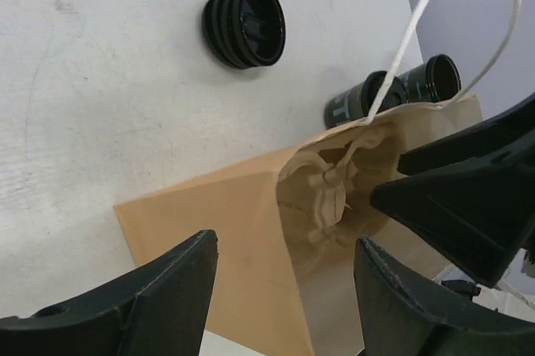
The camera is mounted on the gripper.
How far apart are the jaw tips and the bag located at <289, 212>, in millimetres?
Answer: around 152 millimetres
